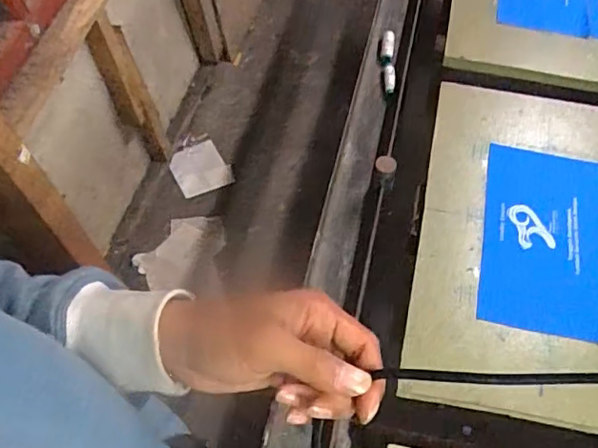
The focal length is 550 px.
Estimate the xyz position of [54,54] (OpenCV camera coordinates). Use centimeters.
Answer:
(-45.3, -31.9, 108.2)

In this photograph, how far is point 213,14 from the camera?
1740mm

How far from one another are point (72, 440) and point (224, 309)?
0.327 feet

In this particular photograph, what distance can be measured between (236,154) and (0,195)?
831 millimetres

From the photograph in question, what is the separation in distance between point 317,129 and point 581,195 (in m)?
1.164

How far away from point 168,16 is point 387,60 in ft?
3.537

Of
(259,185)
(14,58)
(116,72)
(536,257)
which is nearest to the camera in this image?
(536,257)

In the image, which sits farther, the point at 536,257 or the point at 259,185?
the point at 259,185

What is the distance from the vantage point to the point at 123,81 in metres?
1.356

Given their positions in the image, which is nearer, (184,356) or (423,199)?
(184,356)

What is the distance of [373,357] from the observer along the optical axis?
1.071 feet

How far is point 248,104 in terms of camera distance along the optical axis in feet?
5.751

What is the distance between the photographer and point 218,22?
1.767 meters

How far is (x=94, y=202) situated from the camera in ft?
4.695

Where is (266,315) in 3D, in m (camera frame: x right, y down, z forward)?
(-0.018, 0.053, 0.330)

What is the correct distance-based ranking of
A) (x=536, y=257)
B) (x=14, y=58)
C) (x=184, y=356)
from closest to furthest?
1. (x=184, y=356)
2. (x=536, y=257)
3. (x=14, y=58)

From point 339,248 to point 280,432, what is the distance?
0.697ft

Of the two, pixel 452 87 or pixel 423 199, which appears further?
pixel 452 87

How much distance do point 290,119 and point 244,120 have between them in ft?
0.468

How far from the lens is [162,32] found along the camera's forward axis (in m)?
1.682

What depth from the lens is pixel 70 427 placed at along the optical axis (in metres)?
0.301

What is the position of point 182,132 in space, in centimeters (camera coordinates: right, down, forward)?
(-35.3, -28.4, 174.2)

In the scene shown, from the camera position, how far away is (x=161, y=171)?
1623mm
